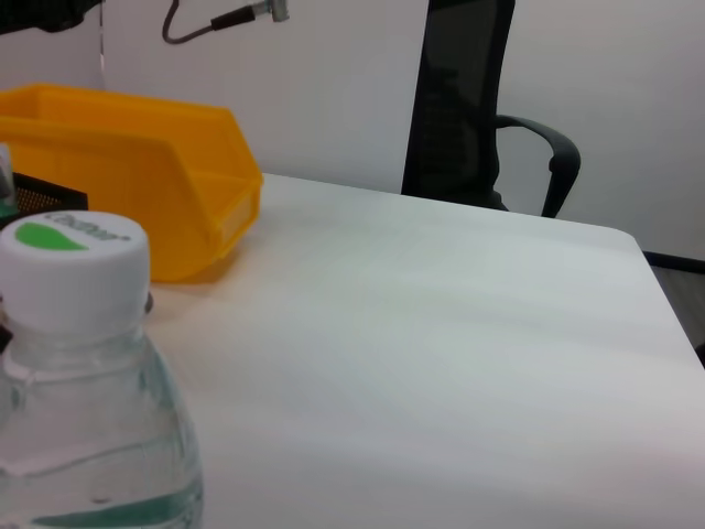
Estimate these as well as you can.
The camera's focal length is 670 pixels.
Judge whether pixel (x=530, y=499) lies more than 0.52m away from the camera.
no
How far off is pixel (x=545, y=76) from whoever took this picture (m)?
It's 2.515m away.
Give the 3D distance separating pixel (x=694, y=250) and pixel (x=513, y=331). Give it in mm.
Around 2546mm.
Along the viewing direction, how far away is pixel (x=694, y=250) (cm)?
That's 272.3cm.
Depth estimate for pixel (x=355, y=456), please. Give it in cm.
It's roughly 36.6cm from the lens.
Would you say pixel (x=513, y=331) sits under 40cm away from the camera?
no
